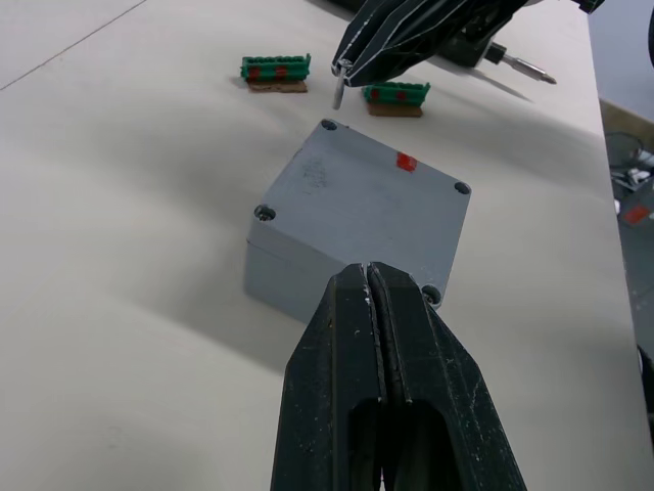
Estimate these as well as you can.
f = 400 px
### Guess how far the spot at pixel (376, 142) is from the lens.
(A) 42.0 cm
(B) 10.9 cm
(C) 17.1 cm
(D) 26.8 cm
C

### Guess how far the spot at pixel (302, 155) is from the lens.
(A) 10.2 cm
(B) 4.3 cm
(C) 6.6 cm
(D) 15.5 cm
D

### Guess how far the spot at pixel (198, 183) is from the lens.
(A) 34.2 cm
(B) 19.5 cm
B

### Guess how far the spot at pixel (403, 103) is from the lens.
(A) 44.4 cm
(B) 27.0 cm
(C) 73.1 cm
B

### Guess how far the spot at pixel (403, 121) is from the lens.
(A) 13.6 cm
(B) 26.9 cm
B

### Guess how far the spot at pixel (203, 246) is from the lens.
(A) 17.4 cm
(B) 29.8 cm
A

